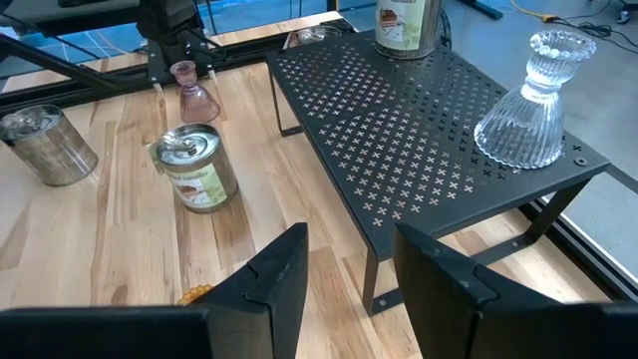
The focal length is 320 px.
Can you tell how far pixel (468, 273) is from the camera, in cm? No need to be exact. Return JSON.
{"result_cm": 7}
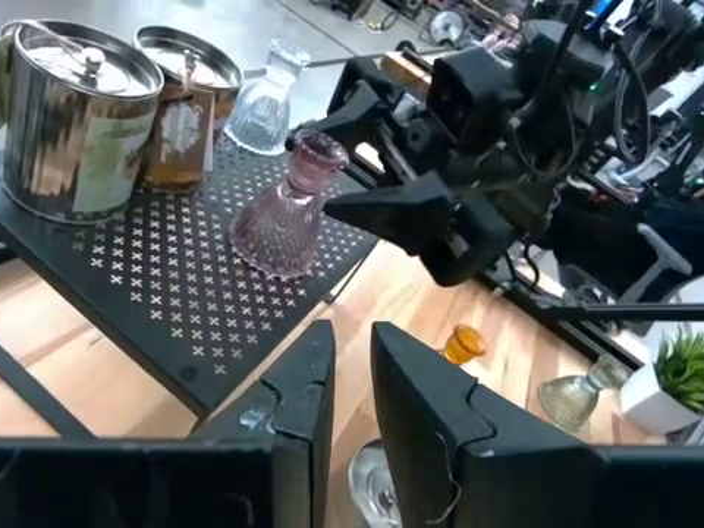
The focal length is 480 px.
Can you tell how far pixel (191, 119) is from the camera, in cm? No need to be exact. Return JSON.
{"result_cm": 29}
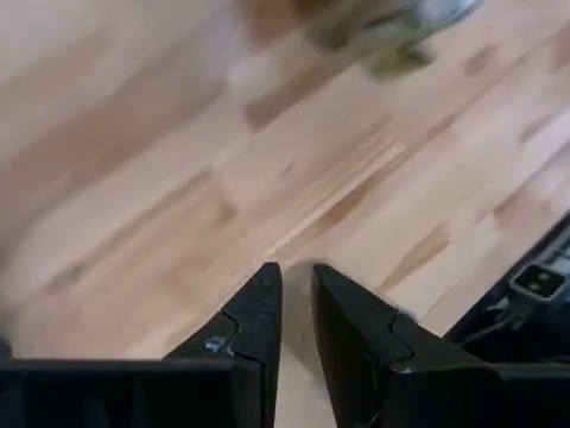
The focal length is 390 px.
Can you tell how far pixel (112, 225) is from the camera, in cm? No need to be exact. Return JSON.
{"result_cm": 24}
